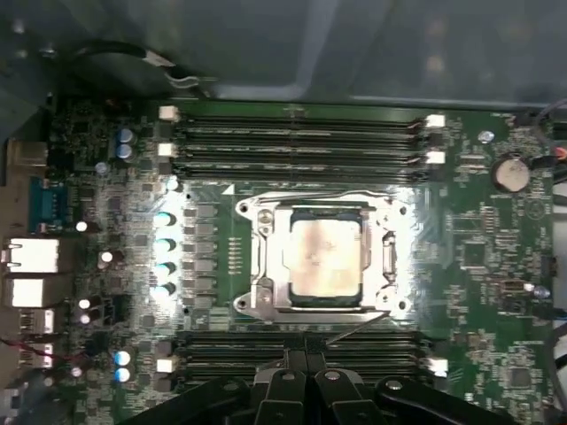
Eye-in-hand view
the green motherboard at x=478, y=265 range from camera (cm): 21.4
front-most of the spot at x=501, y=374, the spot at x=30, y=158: spot at x=30, y=158
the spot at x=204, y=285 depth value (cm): 19.8
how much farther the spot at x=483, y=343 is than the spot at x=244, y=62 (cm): 4.1
